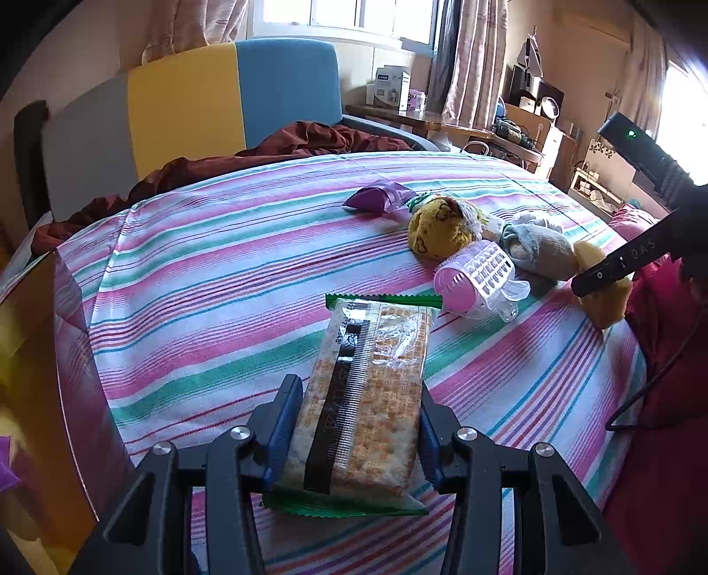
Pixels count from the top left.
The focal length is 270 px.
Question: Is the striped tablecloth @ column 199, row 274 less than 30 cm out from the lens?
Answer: Yes.

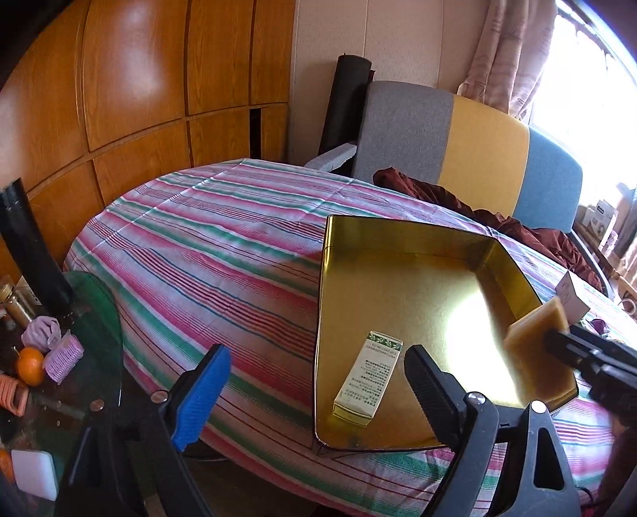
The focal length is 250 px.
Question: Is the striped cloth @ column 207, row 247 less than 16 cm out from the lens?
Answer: No.

